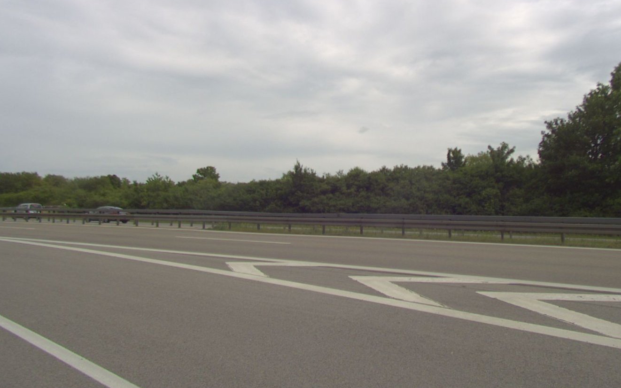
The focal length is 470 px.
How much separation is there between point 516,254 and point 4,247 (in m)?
16.0

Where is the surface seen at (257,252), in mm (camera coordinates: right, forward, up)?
(-1510, 13683, -1626)

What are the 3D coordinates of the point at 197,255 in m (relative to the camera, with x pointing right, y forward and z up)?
(-3.01, 12.78, -1.60)

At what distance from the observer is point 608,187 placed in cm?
3282

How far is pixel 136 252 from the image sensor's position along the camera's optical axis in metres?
14.0

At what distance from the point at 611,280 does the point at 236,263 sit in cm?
757

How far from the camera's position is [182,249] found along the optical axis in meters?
14.9

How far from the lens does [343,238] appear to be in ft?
62.9

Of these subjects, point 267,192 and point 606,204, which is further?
point 267,192

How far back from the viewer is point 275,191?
162 ft

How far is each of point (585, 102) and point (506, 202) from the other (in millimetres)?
9190

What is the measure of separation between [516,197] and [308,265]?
2936cm

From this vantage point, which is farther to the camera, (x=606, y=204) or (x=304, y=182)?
(x=304, y=182)

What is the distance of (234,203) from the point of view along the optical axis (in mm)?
50114

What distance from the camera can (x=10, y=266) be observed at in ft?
37.4

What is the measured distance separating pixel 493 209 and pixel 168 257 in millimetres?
29322

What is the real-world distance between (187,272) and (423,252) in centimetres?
654

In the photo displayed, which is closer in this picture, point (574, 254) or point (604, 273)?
point (604, 273)

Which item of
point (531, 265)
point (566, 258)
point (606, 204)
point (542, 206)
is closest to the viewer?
point (531, 265)

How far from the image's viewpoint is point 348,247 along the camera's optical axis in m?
14.6

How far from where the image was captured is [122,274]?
32.0ft

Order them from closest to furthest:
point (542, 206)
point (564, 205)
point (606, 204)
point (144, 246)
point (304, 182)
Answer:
point (144, 246) → point (606, 204) → point (542, 206) → point (564, 205) → point (304, 182)

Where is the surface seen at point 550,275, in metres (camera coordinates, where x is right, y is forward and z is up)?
(4.51, 8.54, -1.50)
